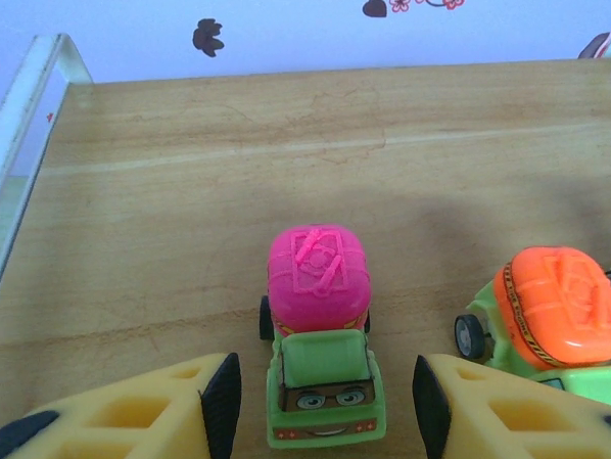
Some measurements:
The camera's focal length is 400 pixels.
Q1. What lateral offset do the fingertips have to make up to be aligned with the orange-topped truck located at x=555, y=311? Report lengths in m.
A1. right by 0.052

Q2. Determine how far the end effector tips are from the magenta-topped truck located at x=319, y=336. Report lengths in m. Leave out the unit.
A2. 0.005

